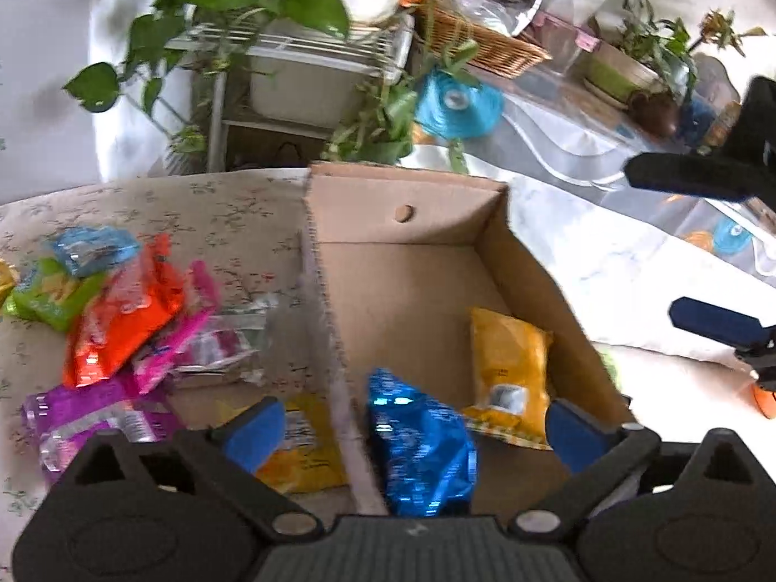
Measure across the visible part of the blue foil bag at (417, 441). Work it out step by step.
Physical size ≈ 5.1 cm
Endpoints: (370, 444), (473, 439)
Apparent size = sqrt((473 - 370)^2 + (444 - 439)^2) = 103 px
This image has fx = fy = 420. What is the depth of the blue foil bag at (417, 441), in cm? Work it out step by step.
Depth = focal length * physical size / apparent size = 420 * 5.1 / 103 = 20.8 cm
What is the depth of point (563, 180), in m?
0.53
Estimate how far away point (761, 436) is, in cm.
84.2
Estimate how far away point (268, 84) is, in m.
0.55
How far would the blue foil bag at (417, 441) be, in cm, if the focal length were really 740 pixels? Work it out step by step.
Depth = focal length * physical size / apparent size = 740 * 5.1 / 103 = 36.6 cm
